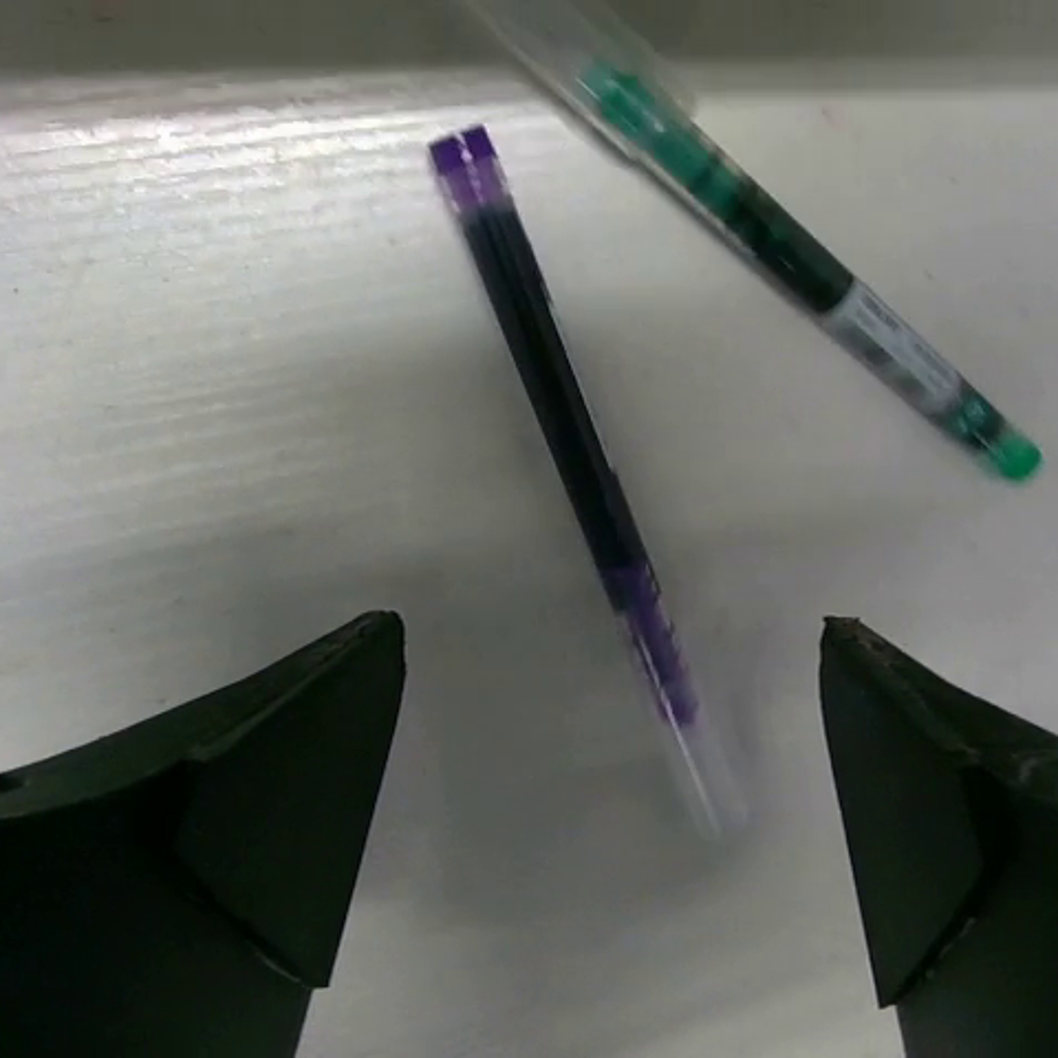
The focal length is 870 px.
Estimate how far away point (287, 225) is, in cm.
13.0
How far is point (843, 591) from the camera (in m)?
0.180
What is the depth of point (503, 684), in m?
0.165
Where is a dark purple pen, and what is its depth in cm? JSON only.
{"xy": [466, 159], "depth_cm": 13.3}
